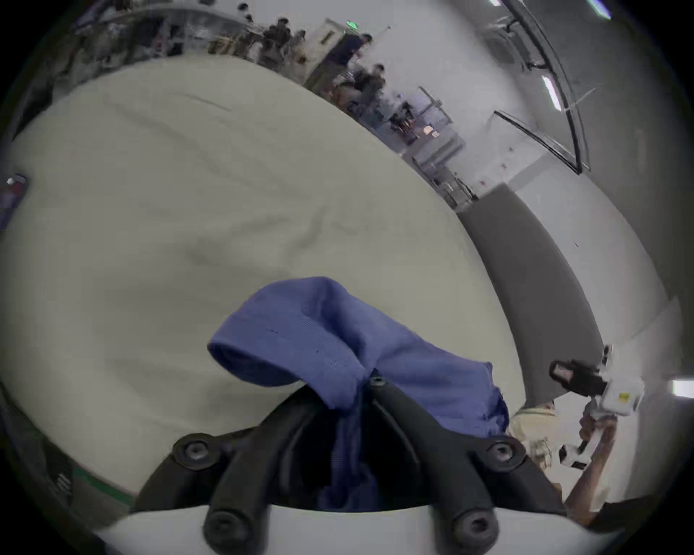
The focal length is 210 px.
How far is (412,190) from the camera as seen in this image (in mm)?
815

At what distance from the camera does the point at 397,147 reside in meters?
5.269

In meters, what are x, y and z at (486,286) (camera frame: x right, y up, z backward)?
(0.719, -0.042, -0.911)

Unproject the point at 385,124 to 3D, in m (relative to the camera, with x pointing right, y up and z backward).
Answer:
(1.082, 4.386, -4.730)

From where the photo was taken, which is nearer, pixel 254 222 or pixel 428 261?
pixel 254 222

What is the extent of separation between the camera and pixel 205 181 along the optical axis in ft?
0.619

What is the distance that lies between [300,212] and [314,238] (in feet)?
0.152

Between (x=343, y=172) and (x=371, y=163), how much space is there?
25.7 centimetres

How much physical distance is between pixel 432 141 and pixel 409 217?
709.1 centimetres

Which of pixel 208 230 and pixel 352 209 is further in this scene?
pixel 352 209

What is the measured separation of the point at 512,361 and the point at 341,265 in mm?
936

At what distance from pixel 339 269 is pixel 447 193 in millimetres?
6584

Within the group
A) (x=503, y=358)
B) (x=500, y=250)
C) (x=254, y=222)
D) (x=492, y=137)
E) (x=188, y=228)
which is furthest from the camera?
(x=492, y=137)

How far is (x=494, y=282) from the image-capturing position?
1.073 m

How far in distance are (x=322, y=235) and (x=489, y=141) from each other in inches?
351.19

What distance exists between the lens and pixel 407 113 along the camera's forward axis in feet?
17.704

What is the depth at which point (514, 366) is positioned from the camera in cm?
67.9

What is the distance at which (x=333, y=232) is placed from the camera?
298mm

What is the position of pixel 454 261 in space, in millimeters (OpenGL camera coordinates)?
(387, 61, -679)

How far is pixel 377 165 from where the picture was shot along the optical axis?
679 mm

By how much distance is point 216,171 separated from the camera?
0.206m

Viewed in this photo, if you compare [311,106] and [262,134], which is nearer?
[262,134]

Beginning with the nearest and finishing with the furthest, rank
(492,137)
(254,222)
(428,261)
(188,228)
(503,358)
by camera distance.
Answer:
(188,228)
(254,222)
(428,261)
(503,358)
(492,137)
